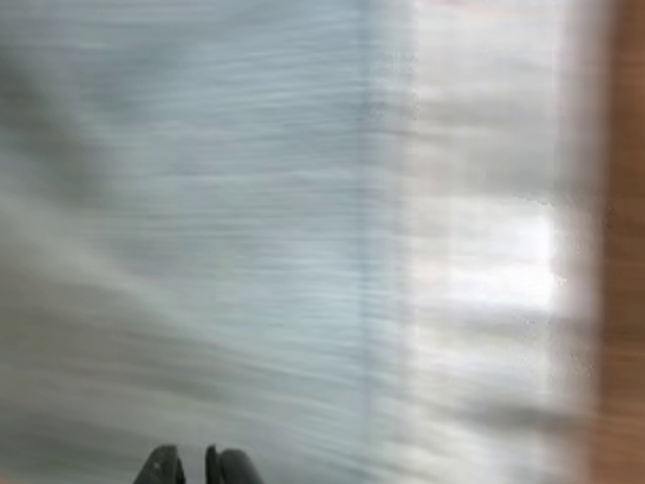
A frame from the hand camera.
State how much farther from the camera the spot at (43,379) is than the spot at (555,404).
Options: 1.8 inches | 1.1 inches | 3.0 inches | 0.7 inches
1.8 inches
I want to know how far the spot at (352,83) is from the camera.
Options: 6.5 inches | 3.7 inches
6.5 inches
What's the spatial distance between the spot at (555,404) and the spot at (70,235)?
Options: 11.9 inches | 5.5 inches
5.5 inches
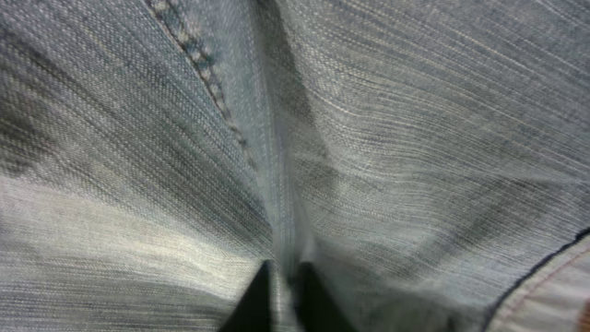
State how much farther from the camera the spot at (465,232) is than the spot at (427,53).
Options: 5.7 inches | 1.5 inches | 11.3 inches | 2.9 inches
1.5 inches
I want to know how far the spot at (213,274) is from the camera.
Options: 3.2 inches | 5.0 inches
5.0 inches
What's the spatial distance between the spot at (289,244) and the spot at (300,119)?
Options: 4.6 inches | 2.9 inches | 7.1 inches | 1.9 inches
1.9 inches
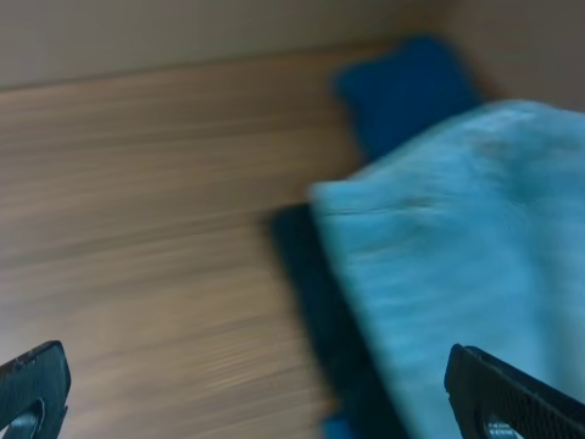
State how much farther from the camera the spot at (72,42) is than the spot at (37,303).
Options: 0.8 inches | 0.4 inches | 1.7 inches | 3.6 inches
3.6 inches
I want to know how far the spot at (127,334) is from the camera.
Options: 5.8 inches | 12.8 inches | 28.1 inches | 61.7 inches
12.8 inches
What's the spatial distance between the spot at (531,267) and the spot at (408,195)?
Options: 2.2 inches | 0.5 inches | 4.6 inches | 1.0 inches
4.6 inches
